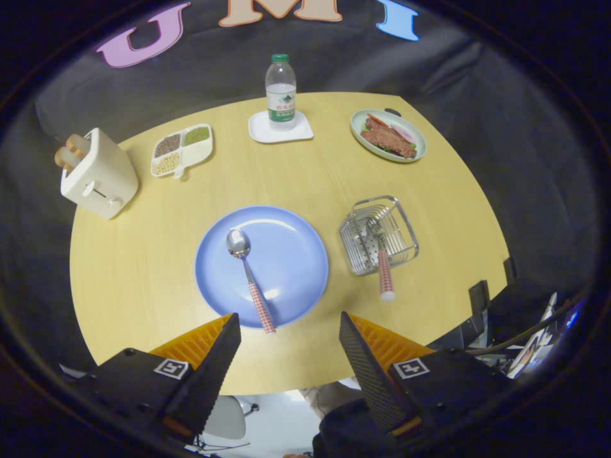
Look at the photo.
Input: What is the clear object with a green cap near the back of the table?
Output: A plastic bottle
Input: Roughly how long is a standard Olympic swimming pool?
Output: An Olympic swimming pool is 50 metres long.
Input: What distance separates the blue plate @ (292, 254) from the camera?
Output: 32.5 centimetres
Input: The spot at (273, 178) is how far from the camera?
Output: 38.9 centimetres
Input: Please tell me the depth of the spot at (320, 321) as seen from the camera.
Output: 29.3 centimetres
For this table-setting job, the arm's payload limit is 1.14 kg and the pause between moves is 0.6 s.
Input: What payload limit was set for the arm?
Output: 1.14 kg
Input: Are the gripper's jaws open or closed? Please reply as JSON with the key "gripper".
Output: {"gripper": "open"}
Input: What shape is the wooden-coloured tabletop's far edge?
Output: The far edge of the tabletop looks curved in the picture.
